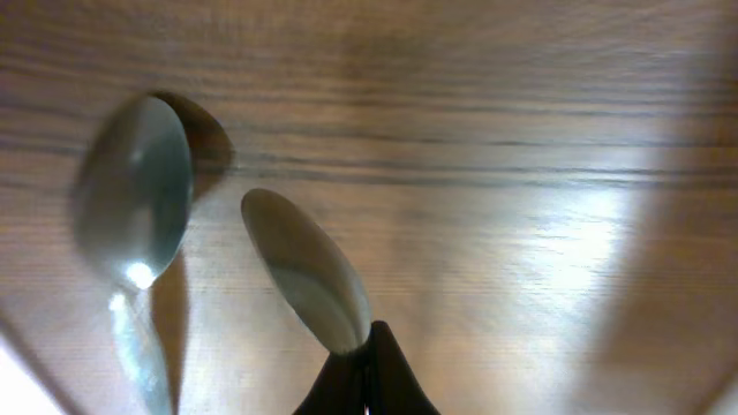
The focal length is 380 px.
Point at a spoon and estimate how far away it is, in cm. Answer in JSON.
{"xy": [132, 202], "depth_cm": 9.2}
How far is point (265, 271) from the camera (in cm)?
10.9
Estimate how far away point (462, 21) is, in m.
0.078
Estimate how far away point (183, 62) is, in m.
0.080
